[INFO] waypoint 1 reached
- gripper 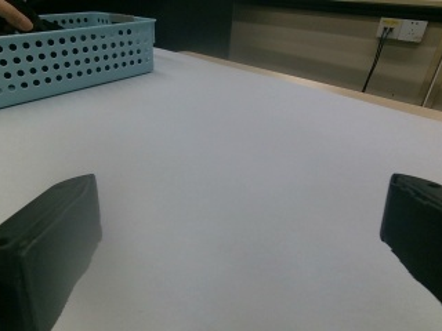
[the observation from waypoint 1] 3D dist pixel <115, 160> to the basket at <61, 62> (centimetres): 21
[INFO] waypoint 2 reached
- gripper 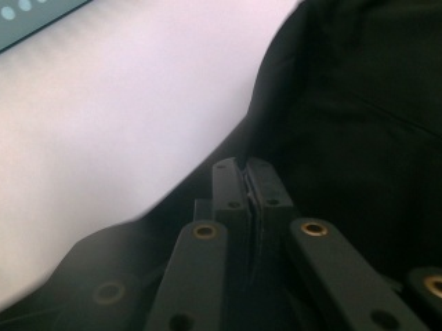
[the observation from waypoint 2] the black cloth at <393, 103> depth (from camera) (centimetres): 18
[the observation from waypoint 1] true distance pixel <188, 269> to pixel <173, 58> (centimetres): 51
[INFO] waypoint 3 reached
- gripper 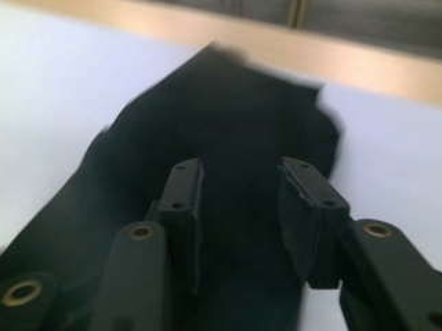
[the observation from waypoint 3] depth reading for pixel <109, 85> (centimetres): 28
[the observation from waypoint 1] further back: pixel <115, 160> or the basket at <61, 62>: basket at <61, 62>
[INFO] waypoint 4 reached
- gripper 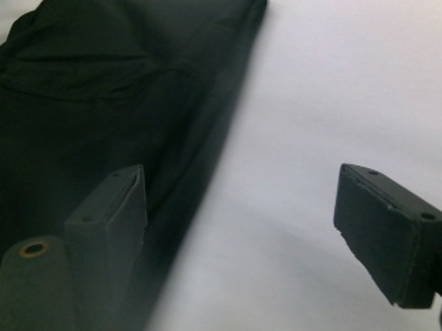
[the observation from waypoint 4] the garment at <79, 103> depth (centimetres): 21
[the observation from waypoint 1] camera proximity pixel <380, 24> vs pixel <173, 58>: pixel <173, 58>
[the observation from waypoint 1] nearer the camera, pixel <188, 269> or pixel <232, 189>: pixel <188, 269>
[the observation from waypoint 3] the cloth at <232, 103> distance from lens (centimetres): 25
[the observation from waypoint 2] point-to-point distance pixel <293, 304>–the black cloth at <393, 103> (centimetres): 16
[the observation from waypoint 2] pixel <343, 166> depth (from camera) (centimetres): 16
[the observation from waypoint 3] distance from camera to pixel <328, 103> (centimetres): 26
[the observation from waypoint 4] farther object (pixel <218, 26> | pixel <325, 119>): pixel <218, 26>
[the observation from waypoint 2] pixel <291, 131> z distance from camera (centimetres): 18
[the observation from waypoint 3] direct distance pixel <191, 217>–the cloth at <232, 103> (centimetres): 19
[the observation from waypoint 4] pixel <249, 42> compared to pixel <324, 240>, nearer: pixel <324, 240>
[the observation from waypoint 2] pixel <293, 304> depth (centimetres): 7
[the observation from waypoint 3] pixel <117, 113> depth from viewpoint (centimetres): 26
